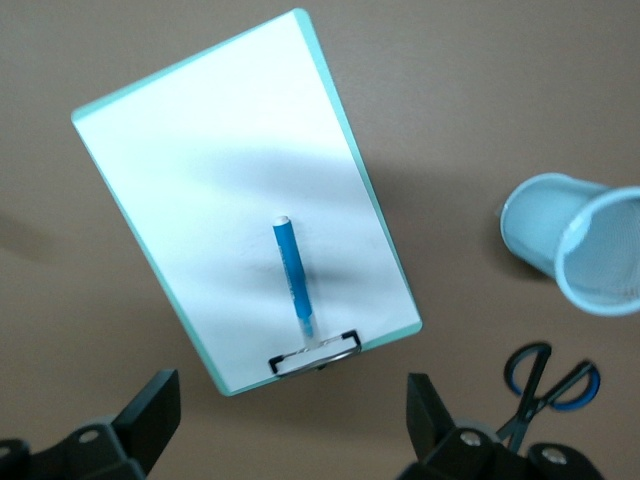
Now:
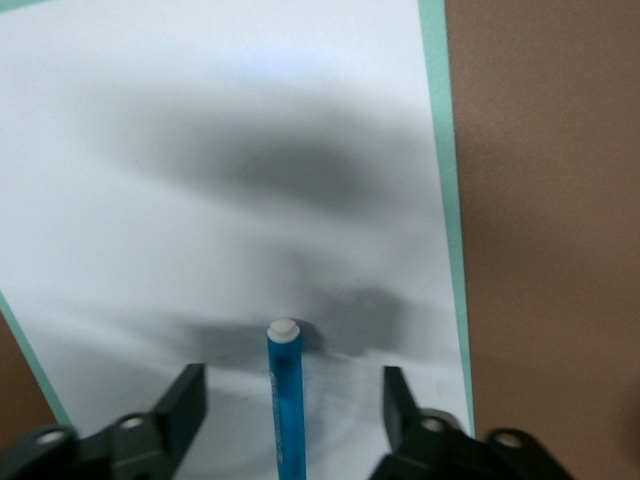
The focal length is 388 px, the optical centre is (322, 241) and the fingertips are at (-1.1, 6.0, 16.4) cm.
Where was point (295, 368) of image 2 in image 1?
[291, 237]
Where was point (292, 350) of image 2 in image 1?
[287, 228]
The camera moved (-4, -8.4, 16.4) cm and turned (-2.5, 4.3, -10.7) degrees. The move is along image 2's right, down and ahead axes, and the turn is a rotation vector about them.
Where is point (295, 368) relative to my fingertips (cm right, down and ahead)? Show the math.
In image 1: (291, 237)
Lens distortion: small
With the camera's turn undone = (291, 237) rotated by (2.5, -4.3, 10.7) degrees = (264, 212)
Shift in y = 212 - 368 = -156 px
Pixels from centre = 212 - 241 = -29 px
Depth = (focal length × move down - pixels from centre × move ahead) / shift = (388 × (-8.4) - (-29) × 16.4) / (-156) = (-3259.2 - (-475.6)) / (-156) = -2783.6 / (-156) = 17.8 cm
Right of the camera = (x - centre x) × depth / focal length = (295 - 322) × 17.8 / 388 = -1.2 cm
Down from the camera = (y - centre y) × depth / focal length = (368 - 241) × 17.8 / 388 = 5.8 cm
Offset = (right, down, depth) - fingertips = (-1.2, 5.8, 17.8) - (-1.1, 6.0, 16.4) = (-0.1, -0.2, 1.4) cm
Would the fingertips close on that exact spot? maybe
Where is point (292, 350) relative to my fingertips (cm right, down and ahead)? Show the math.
In image 1: (287, 228)
Lens distortion: small
With the camera's turn undone = (287, 228) rotated by (2.5, -4.3, 10.7) degrees = (262, 202)
Shift in y = 202 - 350 = -148 px
Pixels from centre = 202 - 241 = -39 px
Depth = (focal length × move down - pixels from centre × move ahead) / shift = (388 × (-8.4) - (-39) × 16.4) / (-148) = (-3259.2 - (-639.6)) / (-148) = -2619.6 / (-148) = 17.7 cm
Right of the camera = (x - centre x) × depth / focal length = (292 - 322) × 17.7 / 388 = -1.4 cm
Down from the camera = (y - centre y) × depth / focal length = (350 - 241) × 17.7 / 388 = 5.0 cm
Offset = (right, down, depth) - fingertips = (-1.4, 5.0, 17.7) - (-1.1, 6.0, 16.4) = (-0.3, -1.0, 1.3) cm
Would the fingertips close on that exact spot? maybe
